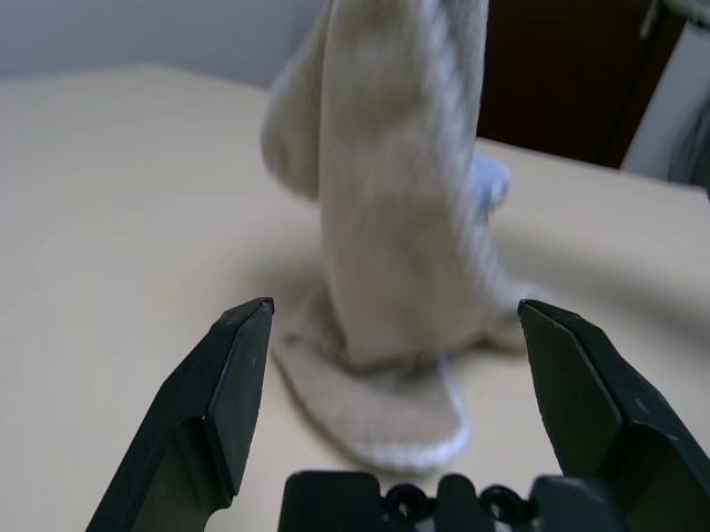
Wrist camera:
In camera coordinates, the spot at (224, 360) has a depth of 3 inches.
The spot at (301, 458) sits 9 inches from the camera.
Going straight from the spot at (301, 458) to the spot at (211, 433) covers 6 inches.
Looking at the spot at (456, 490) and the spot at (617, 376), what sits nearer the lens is the spot at (456, 490).
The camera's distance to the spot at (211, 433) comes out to 3 inches.
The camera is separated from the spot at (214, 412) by 3 inches.
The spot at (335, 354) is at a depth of 11 inches.
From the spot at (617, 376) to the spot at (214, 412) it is 3 inches.
